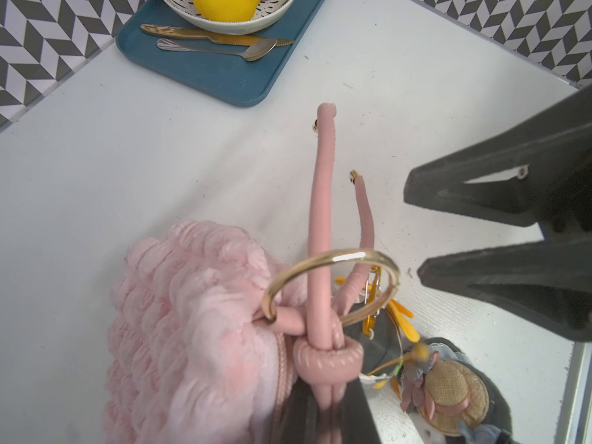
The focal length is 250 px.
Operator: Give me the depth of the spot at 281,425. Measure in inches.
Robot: 2.4 inches
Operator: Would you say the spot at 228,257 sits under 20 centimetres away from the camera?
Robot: yes
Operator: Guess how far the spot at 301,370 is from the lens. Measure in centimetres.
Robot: 6.7 centimetres
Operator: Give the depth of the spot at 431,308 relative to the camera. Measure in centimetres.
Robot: 26.2 centimetres
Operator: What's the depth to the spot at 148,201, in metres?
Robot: 0.297 metres
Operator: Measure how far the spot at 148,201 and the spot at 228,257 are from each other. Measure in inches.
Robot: 10.4 inches
